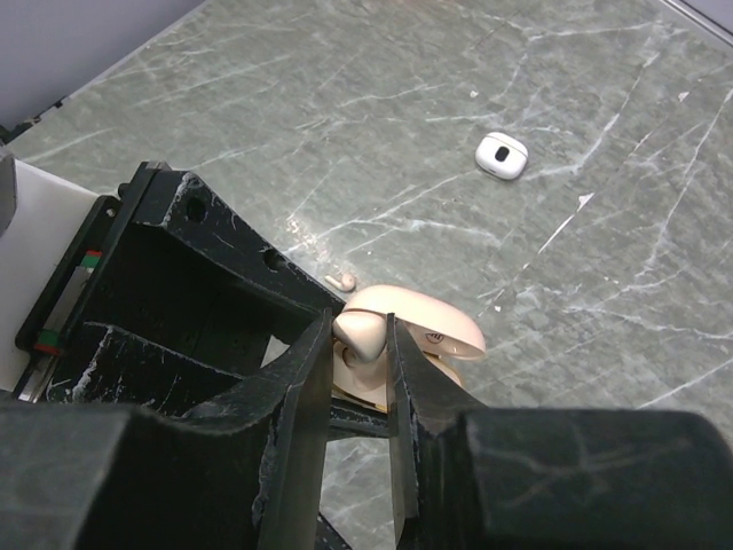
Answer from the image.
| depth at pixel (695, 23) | 0.57 m |
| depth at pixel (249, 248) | 0.15 m |
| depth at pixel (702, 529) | 0.03 m |
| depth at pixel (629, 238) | 0.48 m |
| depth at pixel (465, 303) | 0.46 m |
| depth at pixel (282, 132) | 0.51 m |
